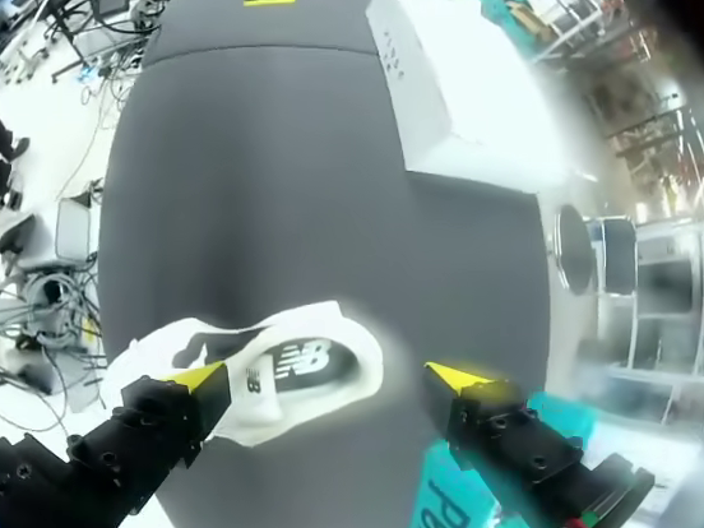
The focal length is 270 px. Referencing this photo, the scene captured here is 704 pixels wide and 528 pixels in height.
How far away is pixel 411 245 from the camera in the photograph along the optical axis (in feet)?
1.07

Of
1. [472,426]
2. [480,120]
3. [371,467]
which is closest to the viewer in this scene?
[472,426]

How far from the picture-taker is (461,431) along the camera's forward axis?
70 mm

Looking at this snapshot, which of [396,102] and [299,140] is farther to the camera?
[396,102]

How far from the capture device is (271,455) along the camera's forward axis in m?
0.25

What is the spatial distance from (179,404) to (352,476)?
0.33 m

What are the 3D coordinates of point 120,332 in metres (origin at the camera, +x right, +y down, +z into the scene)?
(-0.258, 0.076, 0.212)

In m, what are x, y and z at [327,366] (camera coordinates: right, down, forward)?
(-0.020, 0.088, 0.219)

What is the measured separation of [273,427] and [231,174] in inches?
10.16

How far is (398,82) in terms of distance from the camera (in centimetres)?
31.6

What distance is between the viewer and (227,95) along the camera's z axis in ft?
0.90

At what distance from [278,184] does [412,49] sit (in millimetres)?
258

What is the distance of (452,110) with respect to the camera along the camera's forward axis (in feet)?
0.81

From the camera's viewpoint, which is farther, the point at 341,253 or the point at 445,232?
the point at 445,232

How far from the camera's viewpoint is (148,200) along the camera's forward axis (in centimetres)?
23.6

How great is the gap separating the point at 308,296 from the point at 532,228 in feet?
1.36

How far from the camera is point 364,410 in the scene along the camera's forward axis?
29.1cm
